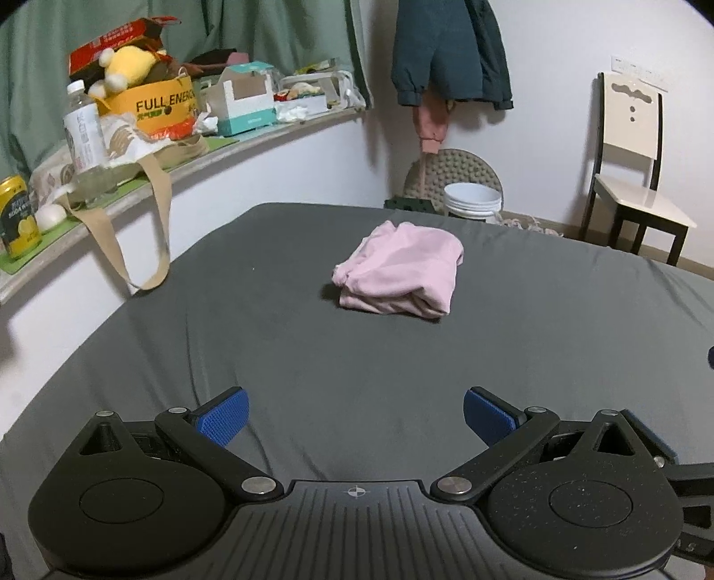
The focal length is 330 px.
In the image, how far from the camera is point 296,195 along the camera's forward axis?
891 mm

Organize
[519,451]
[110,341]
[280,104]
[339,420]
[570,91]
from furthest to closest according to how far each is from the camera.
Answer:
[570,91]
[280,104]
[110,341]
[339,420]
[519,451]

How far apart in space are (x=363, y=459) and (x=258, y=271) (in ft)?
1.081

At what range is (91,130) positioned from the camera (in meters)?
0.341

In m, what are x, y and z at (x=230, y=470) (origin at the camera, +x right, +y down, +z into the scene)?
(-0.028, 0.036, 0.067)

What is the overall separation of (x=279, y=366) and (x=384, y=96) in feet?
4.491

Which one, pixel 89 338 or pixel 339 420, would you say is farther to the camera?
pixel 89 338

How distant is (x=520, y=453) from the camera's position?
7.2 centimetres

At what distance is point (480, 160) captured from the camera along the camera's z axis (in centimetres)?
141.7

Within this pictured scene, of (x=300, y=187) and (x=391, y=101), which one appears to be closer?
(x=300, y=187)

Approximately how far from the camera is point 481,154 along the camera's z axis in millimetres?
1404

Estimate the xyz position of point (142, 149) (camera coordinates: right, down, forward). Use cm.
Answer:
(-39.5, -30.1, 48.7)

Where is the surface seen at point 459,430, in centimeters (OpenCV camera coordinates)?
(9.1, 10.4, 27.4)

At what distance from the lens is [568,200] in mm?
1351

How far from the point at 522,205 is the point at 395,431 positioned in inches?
61.62

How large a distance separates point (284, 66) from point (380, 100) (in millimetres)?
459

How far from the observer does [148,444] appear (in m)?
0.083

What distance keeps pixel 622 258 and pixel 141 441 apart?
0.677 metres

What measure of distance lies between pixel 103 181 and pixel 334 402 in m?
0.492

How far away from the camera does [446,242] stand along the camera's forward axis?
450 mm

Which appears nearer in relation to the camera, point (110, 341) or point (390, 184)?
point (110, 341)

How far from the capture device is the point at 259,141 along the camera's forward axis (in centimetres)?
66.8

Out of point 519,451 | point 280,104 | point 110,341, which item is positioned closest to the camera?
point 519,451
